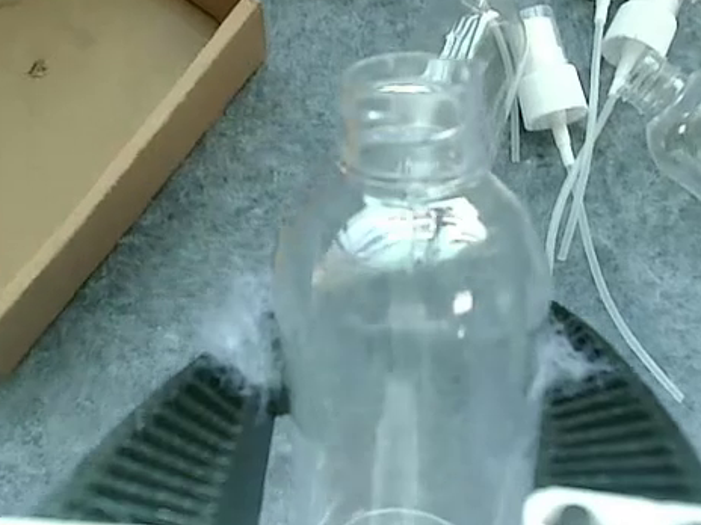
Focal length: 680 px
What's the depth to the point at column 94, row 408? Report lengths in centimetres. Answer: Somewhere near 24.5 cm.
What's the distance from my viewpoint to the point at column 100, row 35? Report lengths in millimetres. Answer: Depth: 264 mm.
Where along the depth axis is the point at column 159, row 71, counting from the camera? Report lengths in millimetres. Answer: I'd say 261 mm.
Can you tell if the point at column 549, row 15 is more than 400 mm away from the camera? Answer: No.
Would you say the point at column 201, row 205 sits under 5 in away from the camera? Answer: No.
